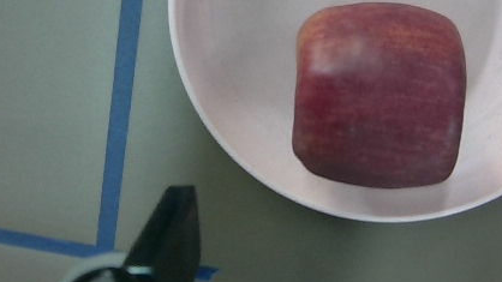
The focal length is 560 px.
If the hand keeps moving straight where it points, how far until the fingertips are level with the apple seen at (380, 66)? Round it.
About 2 inches.
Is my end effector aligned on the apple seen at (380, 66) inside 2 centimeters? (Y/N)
N.
